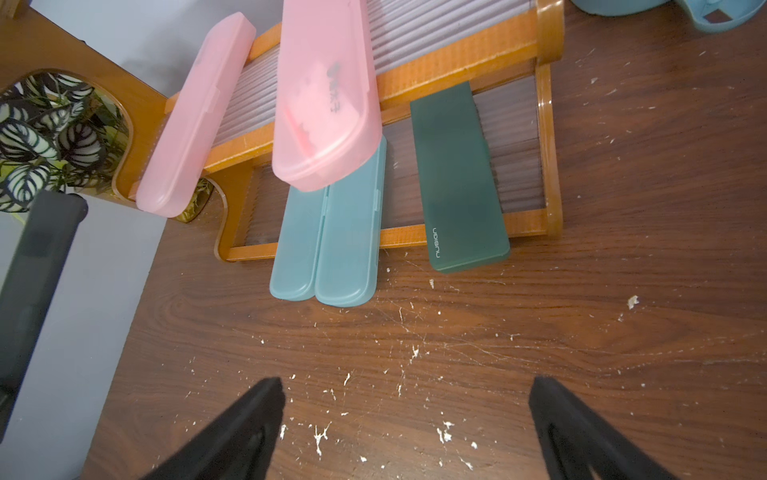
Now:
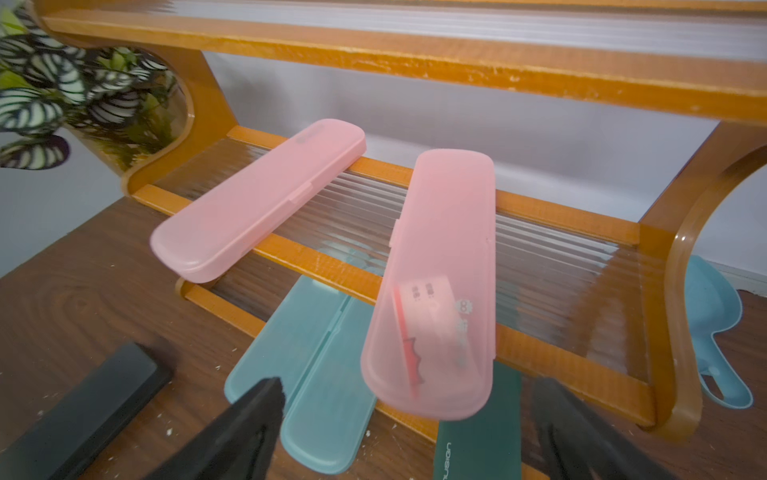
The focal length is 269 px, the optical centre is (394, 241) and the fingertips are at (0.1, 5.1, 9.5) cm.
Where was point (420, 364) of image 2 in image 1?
[309, 135]
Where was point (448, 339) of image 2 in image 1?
[325, 102]
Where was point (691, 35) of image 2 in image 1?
out of view
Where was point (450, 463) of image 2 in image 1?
[439, 241]
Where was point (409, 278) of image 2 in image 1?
[291, 86]
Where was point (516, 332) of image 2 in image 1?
[403, 66]
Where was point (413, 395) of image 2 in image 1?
[310, 159]
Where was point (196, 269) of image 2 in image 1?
[165, 201]
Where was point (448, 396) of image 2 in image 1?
[331, 139]
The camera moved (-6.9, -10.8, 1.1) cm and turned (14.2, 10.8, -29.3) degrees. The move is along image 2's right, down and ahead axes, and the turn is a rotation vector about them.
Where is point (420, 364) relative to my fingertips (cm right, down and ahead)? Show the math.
In image 1: (309, 135)
Lens distortion: small
With the camera's turn undone = (309, 135) rotated by (-14.2, -10.8, 29.3) degrees = (308, 161)
Shift in y = 161 - 364 = -203 px
Pixels from centre = 161 - 241 = -80 px
Depth = (focal length * move down - pixels from centre * move ahead) / shift = (269 * (-10.8) - (-80) * 1.1) / (-203) = (-2905.2 - (-88)) / (-203) = -2817.2 / (-203) = 13.9 cm
Right of the camera ~ 1.3 cm
Down from the camera ~ 5.9 cm
Offset = (right, down, depth) - fingertips = (1.3, 5.9, 13.9) - (0.1, 5.1, 9.5) = (1.2, 0.8, 4.4) cm
Between the fingers? no
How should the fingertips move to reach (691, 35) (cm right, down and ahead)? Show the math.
In image 1: out of view, so can't triangulate
Depth by eye ~ 10.8 cm
Right of the camera ~ 12.0 cm
Down from the camera ~ -7.8 cm
Offset = (right, down, depth) - fingertips = (12.0, -7.8, 10.8) - (0.1, 5.1, 9.5) = (11.9, -12.9, 1.3) cm
Between the fingers? no
